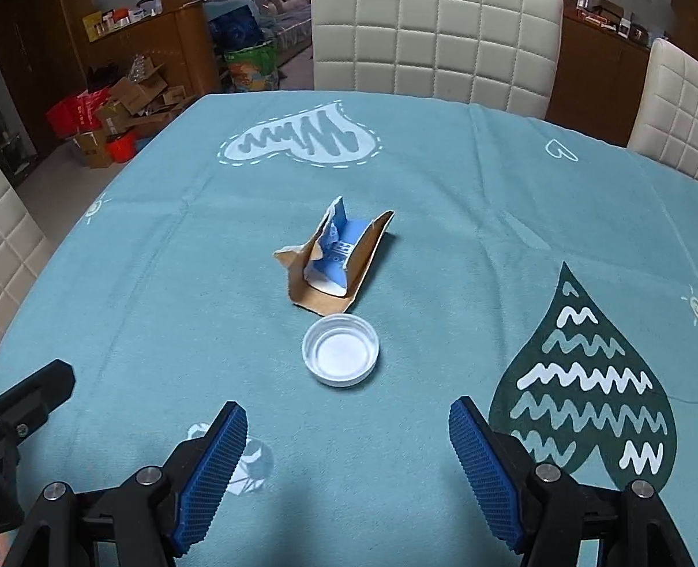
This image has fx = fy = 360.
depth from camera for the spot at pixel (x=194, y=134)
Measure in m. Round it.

approx. 0.38 m

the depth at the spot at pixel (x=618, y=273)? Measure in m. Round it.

approx. 0.23 m

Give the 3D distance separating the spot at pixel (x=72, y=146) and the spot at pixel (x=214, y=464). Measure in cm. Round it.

approx. 286 cm

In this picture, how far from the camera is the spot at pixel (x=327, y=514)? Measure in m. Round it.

approx. 0.14 m

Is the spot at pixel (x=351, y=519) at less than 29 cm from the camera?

yes

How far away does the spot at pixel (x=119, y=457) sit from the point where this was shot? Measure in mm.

approx. 153 mm

